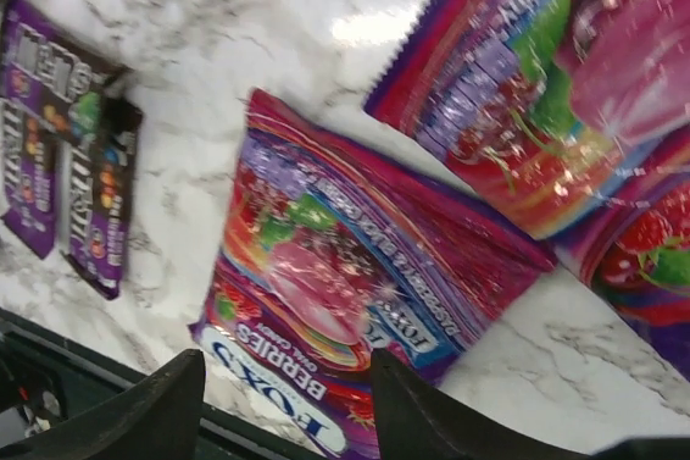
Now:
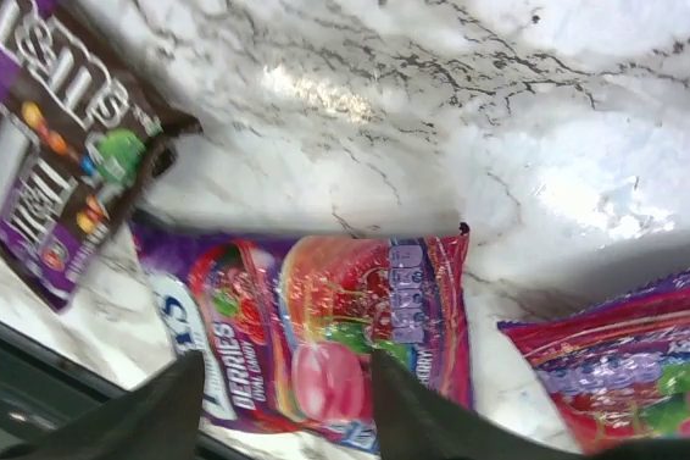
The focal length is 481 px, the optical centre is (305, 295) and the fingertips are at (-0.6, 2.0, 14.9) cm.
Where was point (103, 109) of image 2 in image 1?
[78, 85]
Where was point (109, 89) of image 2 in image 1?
[79, 70]
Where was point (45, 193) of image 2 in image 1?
[80, 188]
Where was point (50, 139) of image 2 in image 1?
[57, 122]
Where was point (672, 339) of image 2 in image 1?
[496, 6]
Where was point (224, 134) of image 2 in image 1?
[160, 77]
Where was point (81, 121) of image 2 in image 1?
[69, 100]
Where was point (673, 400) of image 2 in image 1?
[550, 80]
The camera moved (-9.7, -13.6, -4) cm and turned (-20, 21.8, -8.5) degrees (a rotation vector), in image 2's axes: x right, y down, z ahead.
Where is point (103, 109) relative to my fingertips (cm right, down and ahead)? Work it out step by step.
In image 1: (78, 85)
Lens distortion: small
With the camera's turn undone = (78, 85) rotated by (20, -21.8, 8.5) degrees = (-286, -402)
Parallax in y = -402 - 109 = -511 px
Pixels from centre = -402 - 295 = -697 px
Depth = (focal length * move down - pixels from centre * move ahead) / parallax = (481 * (-13.6) - (-697) * (-4)) / (-511) = (-6541.6 - 2788) / (-511) = -9329.6 / (-511) = 18.3 cm
Right of the camera: about -7.8 cm
Down from the camera: about -7.2 cm
Offset = (right, down, depth) - fingertips = (-7.8, -7.2, 18.3) - (-0.6, 2.0, 14.9) = (-7.2, -9.2, 3.4) cm
Would the fingertips close on that exact spot? no
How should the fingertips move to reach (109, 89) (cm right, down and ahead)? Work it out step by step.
In image 1: (79, 70)
Lens distortion: small
With the camera's turn undone = (79, 70) rotated by (20, -21.8, 8.5) degrees = (-288, -438)
Parallax in y = -438 - 89 = -527 px
Pixels from centre = -438 - 295 = -733 px
Depth = (focal length * move down - pixels from centre * move ahead) / parallax = (481 * (-13.6) - (-733) * (-4)) / (-527) = (-6541.6 - 2932) / (-527) = -9473.6 / (-527) = 18.0 cm
Right of the camera: about -7.5 cm
Down from the camera: about -7.8 cm
Offset = (right, down, depth) - fingertips = (-7.5, -7.8, 18.0) - (-0.6, 2.0, 14.9) = (-6.9, -9.8, 3.1) cm
Would the fingertips close on that exact spot? no
